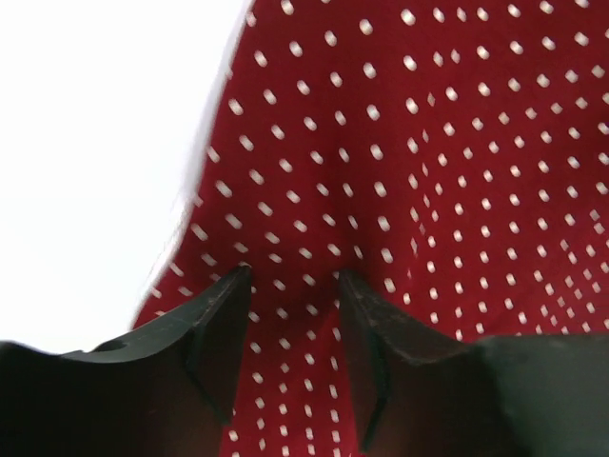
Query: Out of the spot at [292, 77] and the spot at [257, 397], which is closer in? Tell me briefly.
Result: Pretty sure it's the spot at [292, 77].
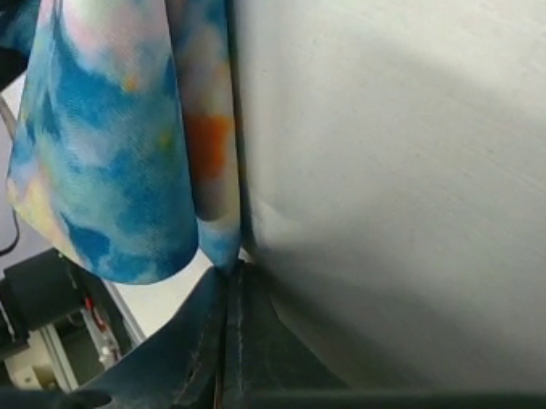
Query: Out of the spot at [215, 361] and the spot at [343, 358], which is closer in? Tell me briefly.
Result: Pretty sure it's the spot at [215, 361].
